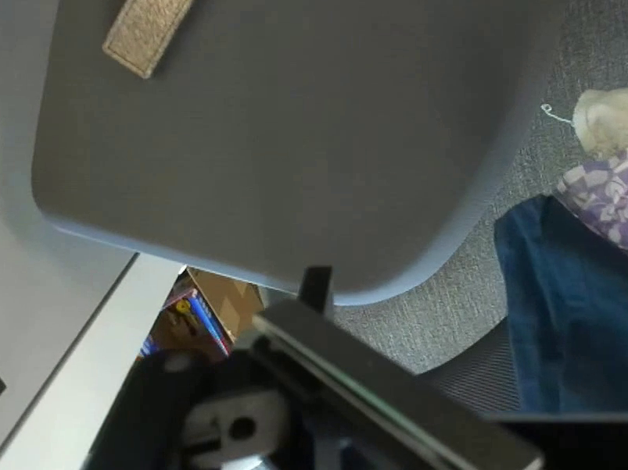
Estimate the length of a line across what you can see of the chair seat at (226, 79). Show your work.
Physical size ≈ 48.3 cm
Edge pixels: (51, 50), (526, 129)
Size in the image = √((526 - 51)² + (129 - 50)²) = 482 px
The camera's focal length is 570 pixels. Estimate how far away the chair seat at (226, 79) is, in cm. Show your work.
Distance from the camera = focal length · physical size / size in the image = 570 · 48.3 / 482 = 57.1 cm
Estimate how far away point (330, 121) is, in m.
0.594
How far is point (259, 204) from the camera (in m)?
0.625
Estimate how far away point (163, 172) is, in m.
0.605
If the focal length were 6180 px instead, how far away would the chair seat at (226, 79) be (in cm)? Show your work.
Distance from the camera = focal length · physical size / size in the image = 6180 · 48.3 / 482 = 619.3 cm
